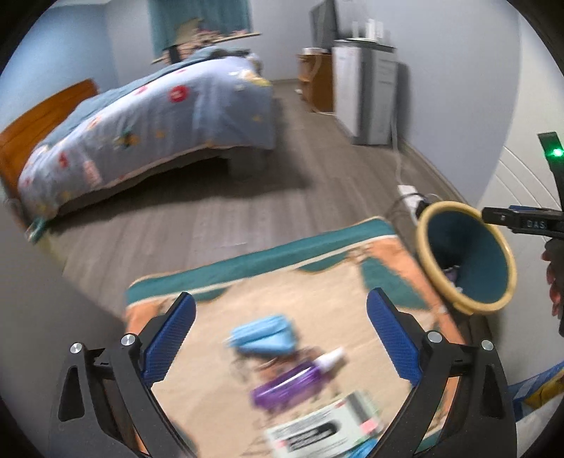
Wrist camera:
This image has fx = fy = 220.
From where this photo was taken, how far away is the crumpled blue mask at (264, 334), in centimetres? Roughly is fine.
26cm
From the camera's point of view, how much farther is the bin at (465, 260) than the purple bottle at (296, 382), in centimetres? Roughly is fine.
20cm
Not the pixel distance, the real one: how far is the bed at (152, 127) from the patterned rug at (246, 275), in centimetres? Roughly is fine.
78cm
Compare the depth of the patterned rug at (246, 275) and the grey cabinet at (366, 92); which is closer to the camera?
the patterned rug
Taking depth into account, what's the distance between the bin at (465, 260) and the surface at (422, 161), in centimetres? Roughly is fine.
68cm
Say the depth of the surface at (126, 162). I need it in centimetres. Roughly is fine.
77cm
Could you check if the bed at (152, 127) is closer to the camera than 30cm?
no
